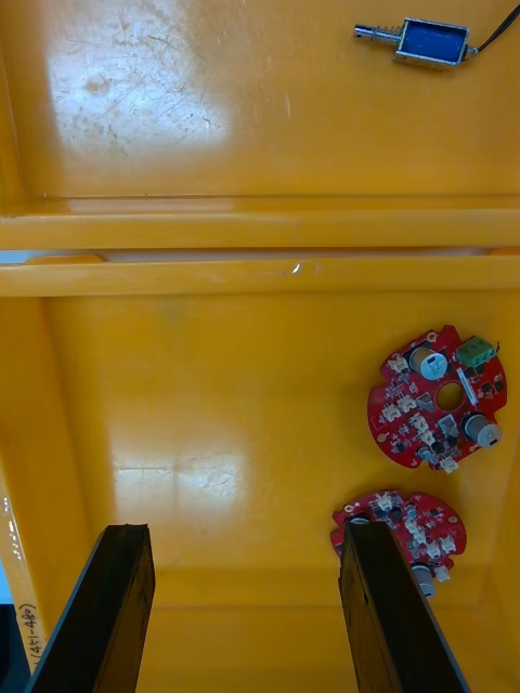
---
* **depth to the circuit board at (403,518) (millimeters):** 292
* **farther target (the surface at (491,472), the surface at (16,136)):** surface at (491,472)
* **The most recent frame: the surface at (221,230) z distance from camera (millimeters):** 179
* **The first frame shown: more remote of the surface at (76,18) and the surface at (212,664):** surface at (212,664)
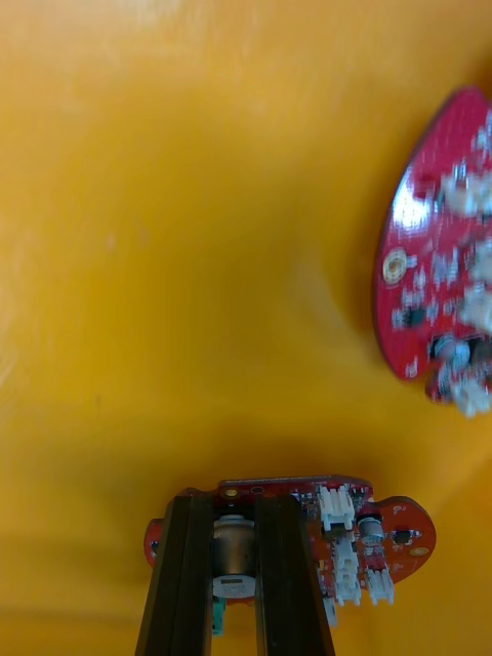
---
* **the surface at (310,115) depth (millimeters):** 82
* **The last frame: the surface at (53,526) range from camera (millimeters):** 124
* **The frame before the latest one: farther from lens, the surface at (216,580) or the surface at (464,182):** surface at (216,580)
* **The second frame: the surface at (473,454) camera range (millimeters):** 145
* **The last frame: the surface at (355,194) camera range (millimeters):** 91
